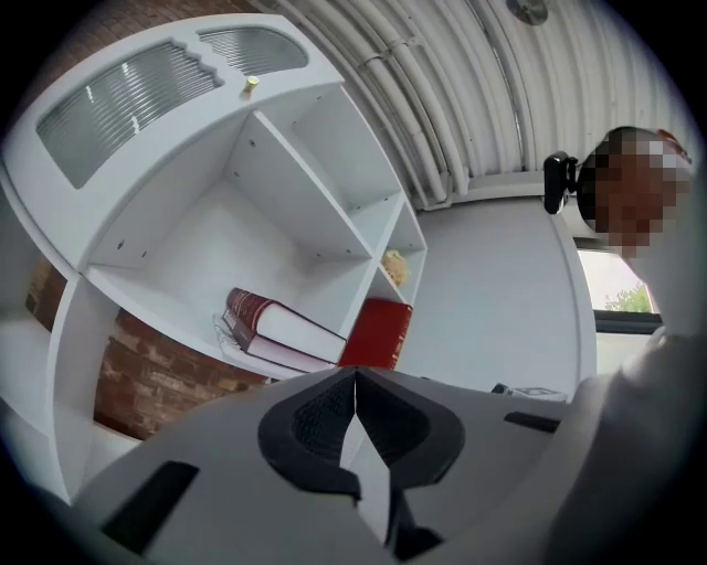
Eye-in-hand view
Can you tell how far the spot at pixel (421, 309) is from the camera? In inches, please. The spot at pixel (421, 309) sits about 36.3 inches away.
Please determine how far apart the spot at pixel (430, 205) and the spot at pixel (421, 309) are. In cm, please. Straight line: 80.5 centimeters.
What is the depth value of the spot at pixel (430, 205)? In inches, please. Looks like 45.1 inches.
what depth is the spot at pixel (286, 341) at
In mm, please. Its depth is about 224 millimeters.
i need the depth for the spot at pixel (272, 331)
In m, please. About 0.206 meters from the camera.
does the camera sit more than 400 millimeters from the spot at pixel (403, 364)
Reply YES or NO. YES
